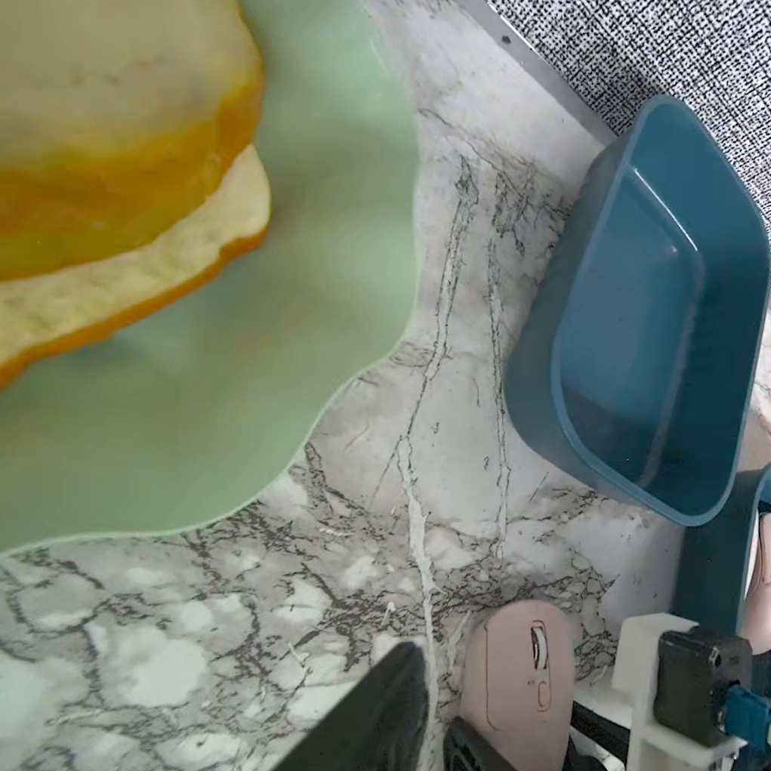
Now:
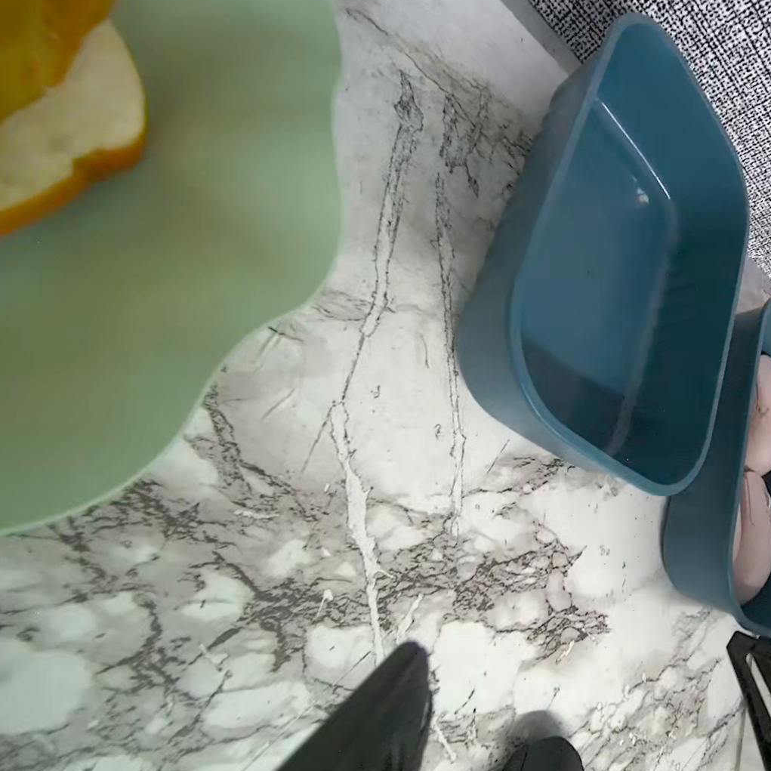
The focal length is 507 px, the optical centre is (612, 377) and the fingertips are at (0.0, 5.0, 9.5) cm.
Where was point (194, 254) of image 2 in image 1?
[302, 317]
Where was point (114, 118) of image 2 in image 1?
[249, 214]
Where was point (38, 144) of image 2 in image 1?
[197, 237]
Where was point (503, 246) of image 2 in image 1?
[545, 299]
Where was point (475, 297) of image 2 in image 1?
[520, 345]
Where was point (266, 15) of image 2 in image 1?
[364, 131]
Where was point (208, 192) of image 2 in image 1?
[315, 267]
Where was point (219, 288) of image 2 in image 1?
[323, 344]
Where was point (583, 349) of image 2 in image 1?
[617, 390]
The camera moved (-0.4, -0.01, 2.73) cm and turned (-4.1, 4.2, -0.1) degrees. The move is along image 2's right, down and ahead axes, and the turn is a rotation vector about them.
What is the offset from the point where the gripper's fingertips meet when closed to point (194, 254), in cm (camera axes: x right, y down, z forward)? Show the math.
Same point in image 1: (302, 317)
Lens distortion: small
Corrected for the turn = (302, 317) rotated by (4.1, -4.2, 0.1) degrees = (245, 275)
Parallax in x = 245 − 194 = 51 px
Pixels from centre = 245 − 612 = -367 px
Depth = (focal length × move right − pixels from centre × move ahead) ÷ parallax = (507 × (-0.4) − (-367) × 2.73) ÷ 51 = (-202.8 − (-1001.91)) ÷ 51 = 799.11 ÷ 51 = 15.7 cm
Right of the camera ≈ -13.0 cm
Down from the camera ≈ -3.5 cm
Offset = (right, down, depth) − fingertips = (-13.0, -3.5, 15.7) − (0.0, 5.0, 9.5) = (-13.0, -8.5, 6.2) cm
Would closing now pinch that exact spot? no
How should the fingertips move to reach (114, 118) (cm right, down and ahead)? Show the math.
Same point in image 1: (249, 214)
Lens distortion: small
Corrected for the turn = (249, 214) rotated by (4.1, -4.2, 0.1) degrees = (179, 161)
Parallax in x = 179 − 114 = 65 px
Pixels from centre = 179 − 612 = -433 px
Depth = (focal length × move right − pixels from centre × move ahead) ÷ parallax = (507 × (-0.4) − (-433) × 2.73) ÷ 65 = (-202.8 − (-1182.09)) ÷ 65 = 979.29 ÷ 65 = 15.1 cm
Right of the camera ≈ -14.9 cm
Down from the camera ≈ -7.2 cm
Offset = (right, down, depth) − fingertips = (-14.9, -7.2, 15.1) − (0.0, 5.0, 9.5) = (-14.9, -12.2, 5.6) cm
Would closing now pinch that exact spot? no
